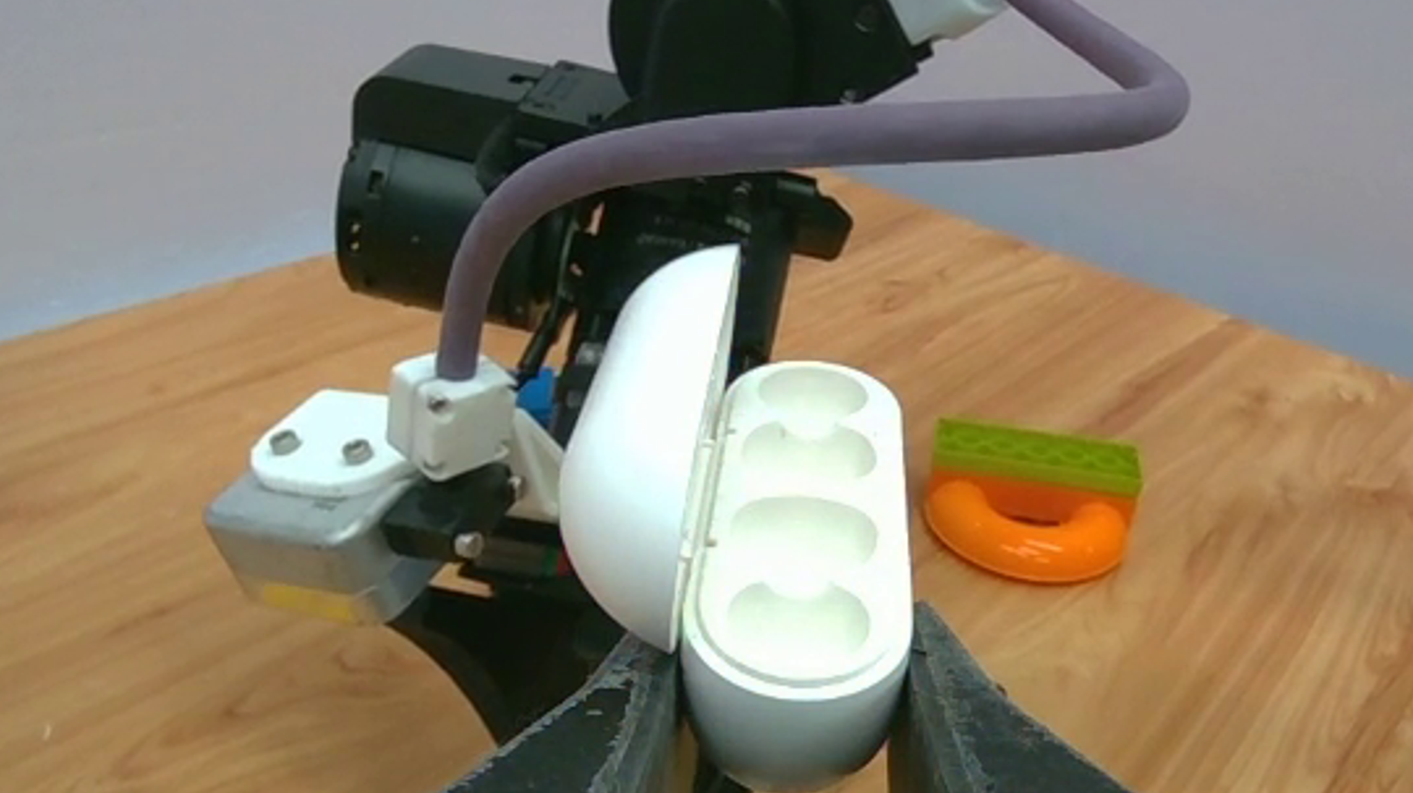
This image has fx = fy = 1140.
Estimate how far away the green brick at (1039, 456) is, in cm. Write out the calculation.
Actual span ≈ 9.4 cm
Edge pixels: (935, 441), (1139, 472)
Span in pixels = √((1139 - 935)² + (472 - 441)²) = 206 px
Distance from the camera = focal length × actual span / span in pixels = 1140 × 9.4 / 206 = 52.0 cm
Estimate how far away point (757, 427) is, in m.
0.129
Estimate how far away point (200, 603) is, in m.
0.436
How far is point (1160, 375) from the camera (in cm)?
67.5
